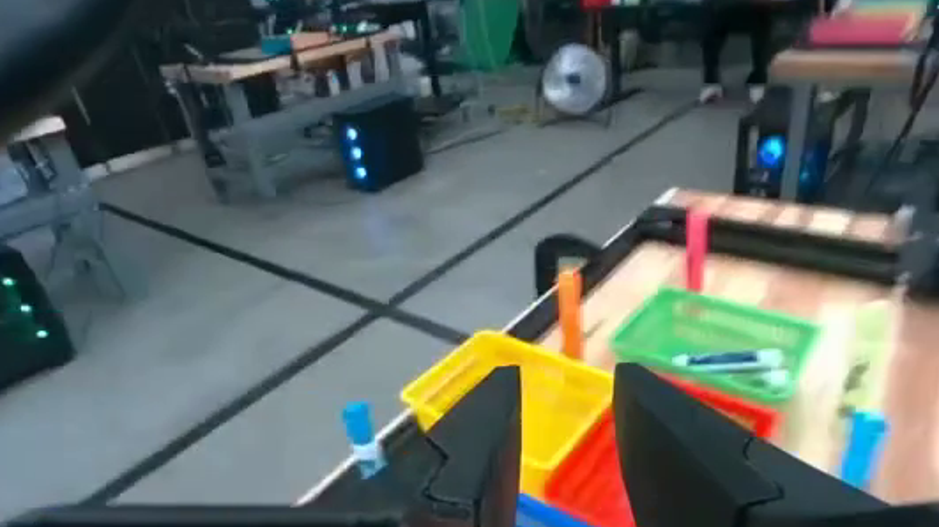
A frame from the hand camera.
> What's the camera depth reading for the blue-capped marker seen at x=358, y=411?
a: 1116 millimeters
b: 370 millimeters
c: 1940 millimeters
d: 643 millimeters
b
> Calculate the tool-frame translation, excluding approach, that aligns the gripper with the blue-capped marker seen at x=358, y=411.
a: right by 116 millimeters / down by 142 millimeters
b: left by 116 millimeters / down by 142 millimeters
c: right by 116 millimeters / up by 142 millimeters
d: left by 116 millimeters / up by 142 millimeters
b
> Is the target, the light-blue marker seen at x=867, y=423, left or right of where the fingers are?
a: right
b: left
a
